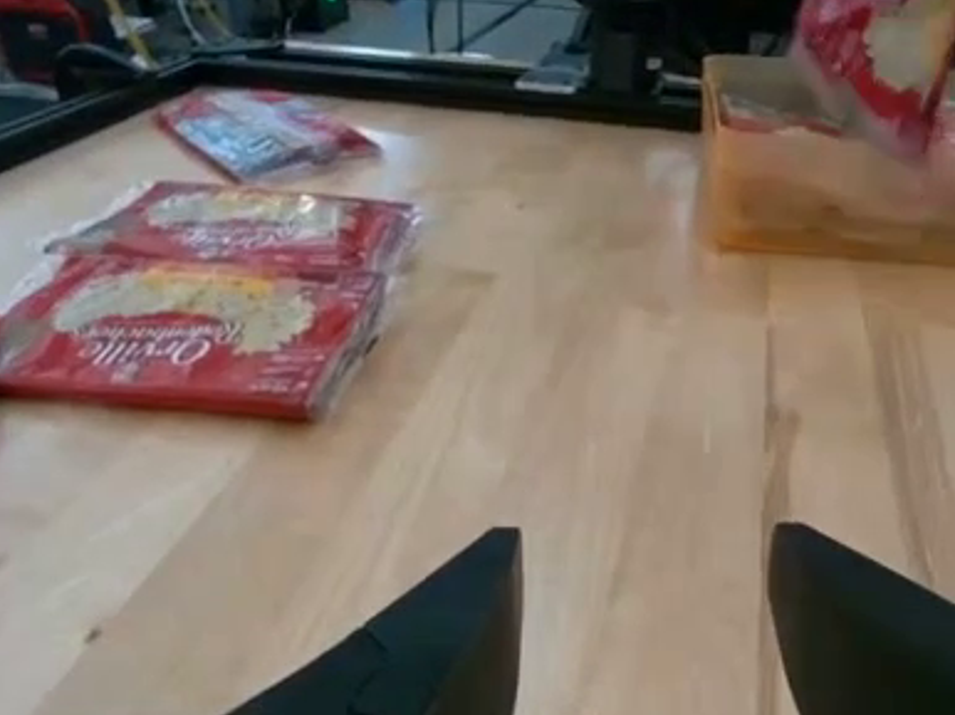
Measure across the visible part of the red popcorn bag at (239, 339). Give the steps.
True span: about 16.3 cm
Endpoints: (1, 325), (369, 348)
Span in the image = sqrt((369 - 1)^2 + (348 - 325)^2) = 369 px
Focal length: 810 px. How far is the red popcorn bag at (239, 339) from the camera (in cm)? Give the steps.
Depth = focal length * true span / span in the image = 810 * 16.3 / 369 = 35.8 cm
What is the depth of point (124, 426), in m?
0.313
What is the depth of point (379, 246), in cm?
42.4
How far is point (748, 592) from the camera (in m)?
0.256
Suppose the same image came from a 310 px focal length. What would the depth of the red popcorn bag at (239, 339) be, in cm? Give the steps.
Depth = focal length * true span / span in the image = 310 * 16.3 / 369 = 13.7 cm
